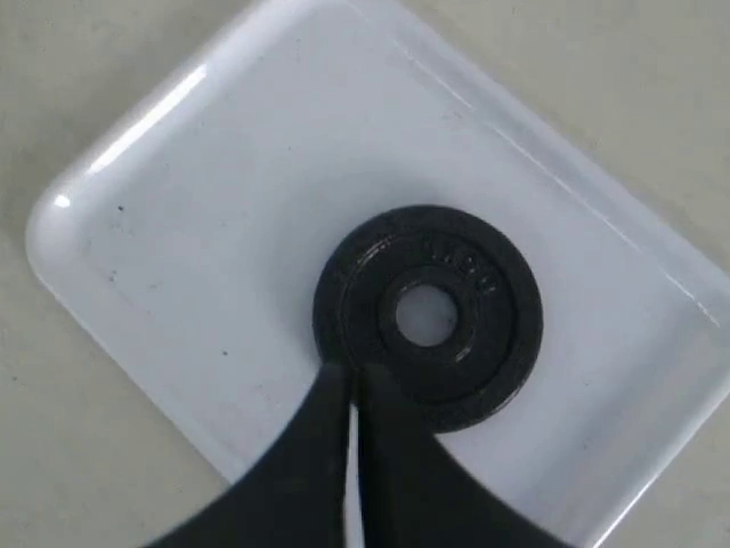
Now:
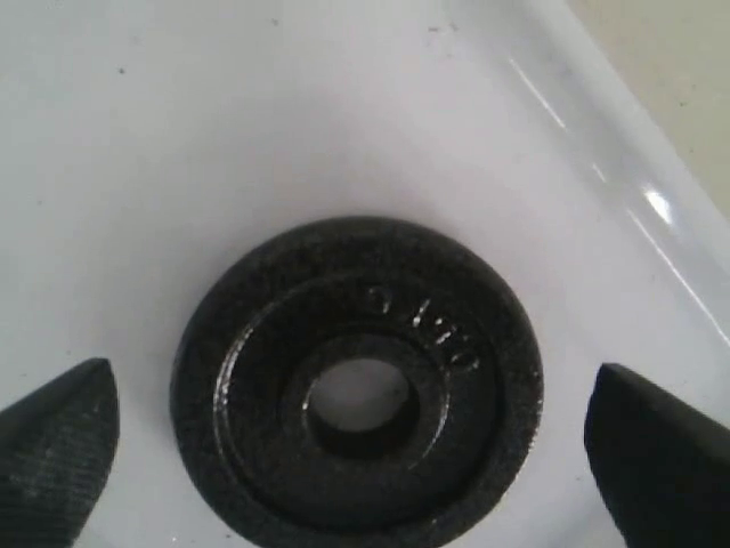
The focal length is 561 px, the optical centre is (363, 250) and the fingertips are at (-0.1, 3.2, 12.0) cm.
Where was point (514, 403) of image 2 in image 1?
[522, 303]
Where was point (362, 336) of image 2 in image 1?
[423, 267]
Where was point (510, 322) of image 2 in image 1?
[512, 255]
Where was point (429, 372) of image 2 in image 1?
[466, 288]
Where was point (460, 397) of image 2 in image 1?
[488, 309]
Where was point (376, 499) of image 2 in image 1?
[443, 379]
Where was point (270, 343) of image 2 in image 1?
[369, 278]
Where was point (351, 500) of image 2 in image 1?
[427, 380]
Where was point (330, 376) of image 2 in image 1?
[407, 306]
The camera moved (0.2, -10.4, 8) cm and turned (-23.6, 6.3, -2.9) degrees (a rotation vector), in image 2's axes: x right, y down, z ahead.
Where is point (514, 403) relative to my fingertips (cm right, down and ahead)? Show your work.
Same point in image 1: (522, 303)
Lens distortion: small
With the camera's turn undone = (522, 303) rotated by (23.6, -6.3, 2.9) degrees = (465, 74)
Shift in y = 74 - 403 = -329 px
Pixels from centre = 74 - 250 = -176 px
Depth = (focal length × move down - pixels from centre × move ahead) / shift = (561 × (-10.4) - (-176) × 8) / (-329) = (-5834.4 - (-1408)) / (-329) = -4426.4 / (-329) = 13.5 cm
Right of the camera = (x - centre x) × depth / focal length = (514 - 363) × 13.5 / 561 = 3.6 cm
Down from the camera = (y - centre y) × depth / focal length = (403 - 250) × 13.5 / 561 = 3.7 cm
From the fingertips = (right, down, depth) - fingertips = (3.6, 3.7, 13.5) - (-0.1, 3.2, 12.0) = (3.7, 0.5, 1.5) cm
If I closed now, would that point be between the fingertips? maybe
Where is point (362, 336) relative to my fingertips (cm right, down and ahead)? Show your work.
Same point in image 1: (423, 267)
Lens distortion: small
With the camera's turn undone = (423, 267) rotated by (23.6, -6.3, 2.9) degrees = (368, 27)
Shift in y = 27 - 336 = -309 px
Pixels from centre = 27 - 250 = -223 px
Depth = (focal length × move down - pixels from centre × move ahead) / shift = (561 × (-10.4) - (-223) × 8) / (-309) = (-5834.4 - (-1784)) / (-309) = -4050.4 / (-309) = 13.1 cm
Right of the camera = (x - centre x) × depth / focal length = (362 - 363) × 13.1 / 561 = 0.0 cm
Down from the camera = (y - centre y) × depth / focal length = (336 - 250) × 13.1 / 561 = 2.0 cm
From the fingertips = (right, down, depth) - fingertips = (0.0, 2.0, 13.1) - (-0.1, 3.2, 12.0) = (0.1, -1.2, 1.1) cm
If I closed now, would that point be between the fingertips? maybe
